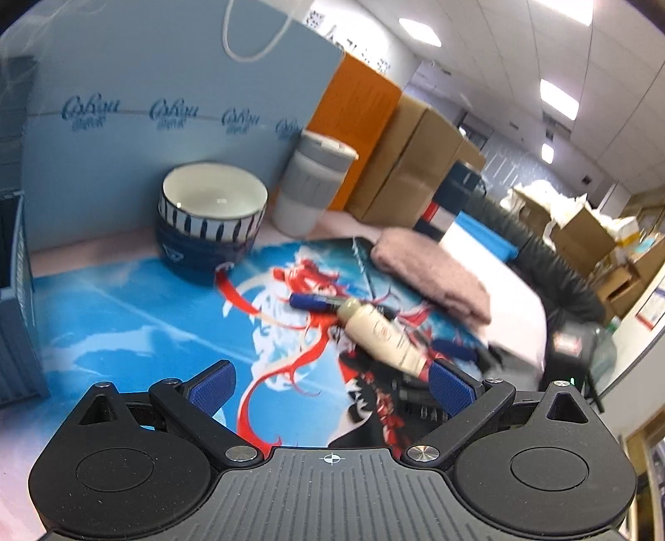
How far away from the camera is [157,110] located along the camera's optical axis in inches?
8.68

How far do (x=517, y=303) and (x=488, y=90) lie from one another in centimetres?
550.3

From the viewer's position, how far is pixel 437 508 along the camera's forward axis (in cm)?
4.4

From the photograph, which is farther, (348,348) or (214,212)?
(348,348)

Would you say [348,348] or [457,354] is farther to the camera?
[457,354]

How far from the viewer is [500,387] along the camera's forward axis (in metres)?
0.091

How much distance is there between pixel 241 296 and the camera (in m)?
0.308

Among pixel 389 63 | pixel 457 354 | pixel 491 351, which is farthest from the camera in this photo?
pixel 389 63

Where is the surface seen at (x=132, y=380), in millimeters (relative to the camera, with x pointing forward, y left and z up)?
(182, 145, -67)

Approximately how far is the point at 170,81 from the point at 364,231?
460mm

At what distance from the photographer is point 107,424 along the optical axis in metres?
0.060

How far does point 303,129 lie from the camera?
1.308ft

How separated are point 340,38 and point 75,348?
5376 millimetres

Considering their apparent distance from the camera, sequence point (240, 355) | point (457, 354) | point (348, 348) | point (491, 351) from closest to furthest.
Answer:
point (240, 355), point (348, 348), point (457, 354), point (491, 351)

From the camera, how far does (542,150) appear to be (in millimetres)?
4772

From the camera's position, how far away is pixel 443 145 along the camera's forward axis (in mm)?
598

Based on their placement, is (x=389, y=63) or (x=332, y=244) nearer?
(x=332, y=244)

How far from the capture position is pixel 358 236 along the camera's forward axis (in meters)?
0.573

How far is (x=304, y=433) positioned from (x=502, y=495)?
0.202 metres

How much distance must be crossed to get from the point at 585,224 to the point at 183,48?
6.449 feet

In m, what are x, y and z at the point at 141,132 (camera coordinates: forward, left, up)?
(0.223, 0.179, 0.145)

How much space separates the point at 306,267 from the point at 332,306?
82 mm

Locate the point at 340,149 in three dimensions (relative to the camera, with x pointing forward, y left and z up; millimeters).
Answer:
(389, -9, 185)
